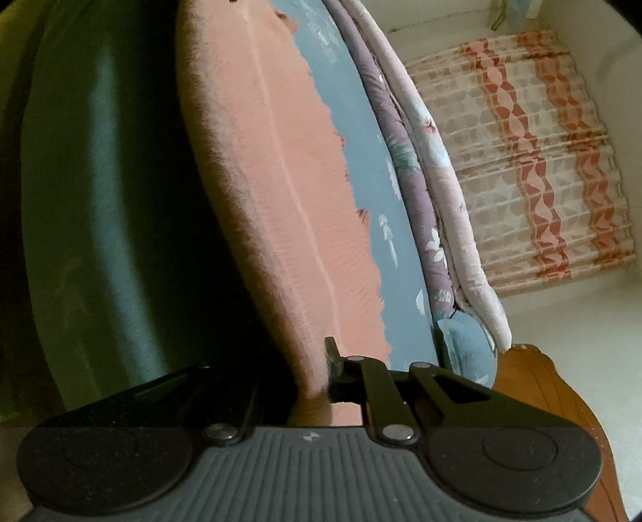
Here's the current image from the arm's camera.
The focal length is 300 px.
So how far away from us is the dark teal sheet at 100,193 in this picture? That's 0.3 ft.
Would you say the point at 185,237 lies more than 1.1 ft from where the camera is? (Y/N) N
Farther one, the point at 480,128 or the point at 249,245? The point at 480,128, it's more distant.
